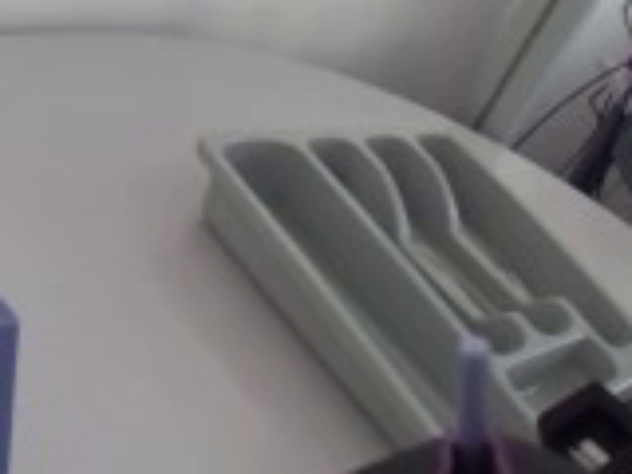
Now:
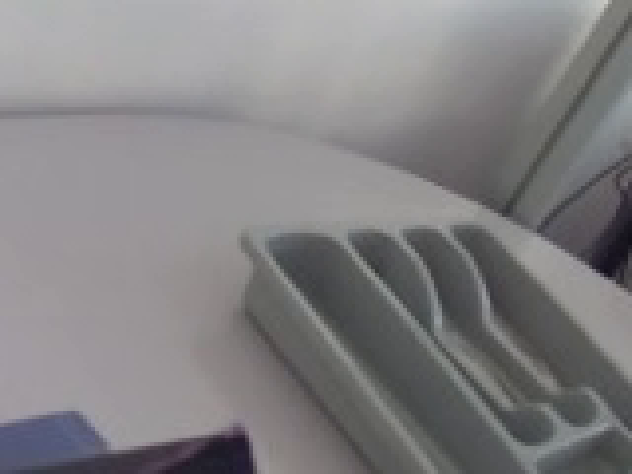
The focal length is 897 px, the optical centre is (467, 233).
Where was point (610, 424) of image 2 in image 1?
[584, 334]
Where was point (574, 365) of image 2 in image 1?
[546, 275]
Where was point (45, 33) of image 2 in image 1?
out of view
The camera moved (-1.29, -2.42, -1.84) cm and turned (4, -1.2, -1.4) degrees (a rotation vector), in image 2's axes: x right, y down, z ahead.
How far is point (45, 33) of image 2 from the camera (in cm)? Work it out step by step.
Same point in image 1: out of view, so can't triangulate
Depth by eye ≈ 68.3 cm
